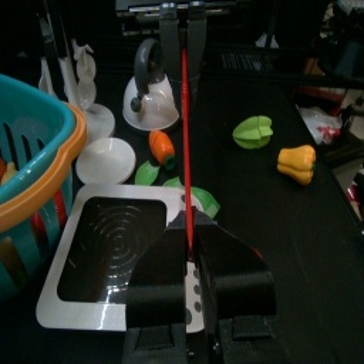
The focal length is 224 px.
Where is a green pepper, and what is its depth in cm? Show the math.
Position in the image: (255, 131)
Edges: (232, 135), (271, 130)
Size in the image = √((271 - 232)² + (135 - 130)²) = 39 px
Physical size ≈ 7.4 cm
Depth = focal length × physical size / size in the image = 224 × 7.4 / 39 = 42.5 cm
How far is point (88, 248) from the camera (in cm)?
24.7
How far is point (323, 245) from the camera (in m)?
0.31
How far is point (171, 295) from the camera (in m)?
0.07
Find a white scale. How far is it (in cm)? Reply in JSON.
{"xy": [122, 256], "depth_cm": 24.4}
